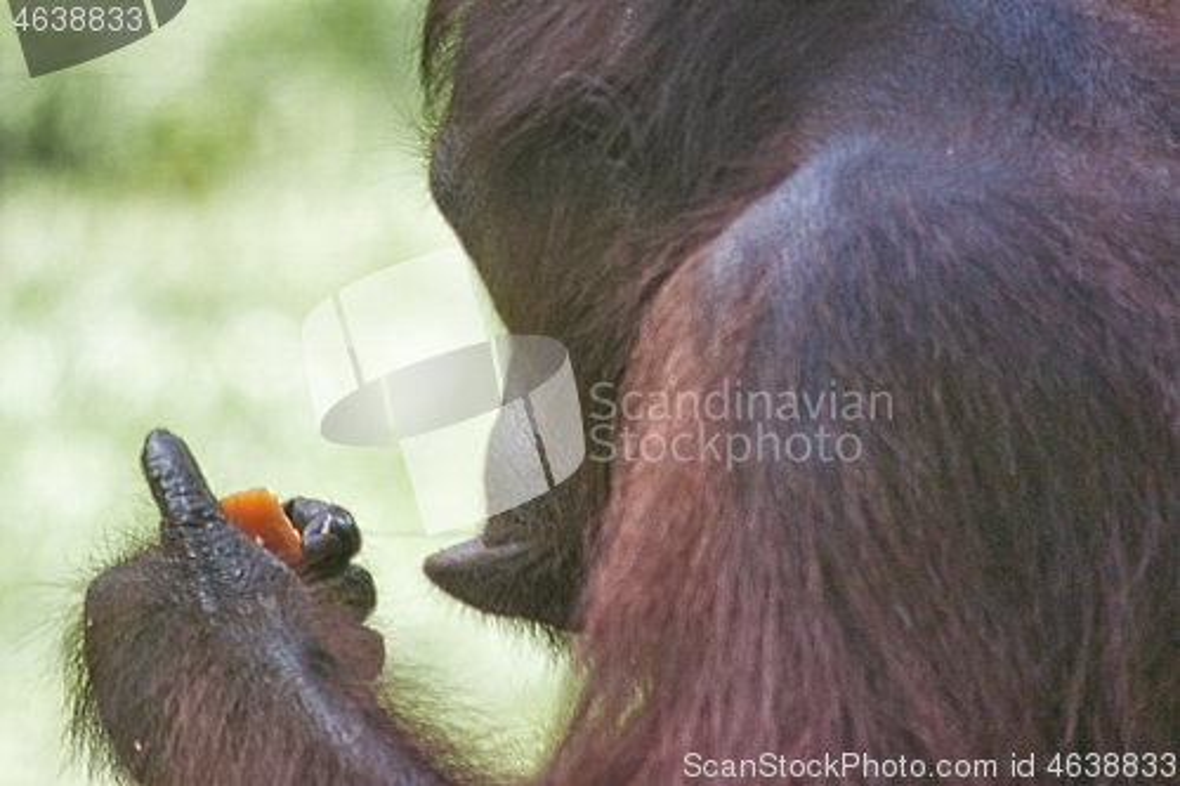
Question: i need the depth for the orange food piece at column 265, row 522
Measure in meters.
Answer: ~0.927 metres

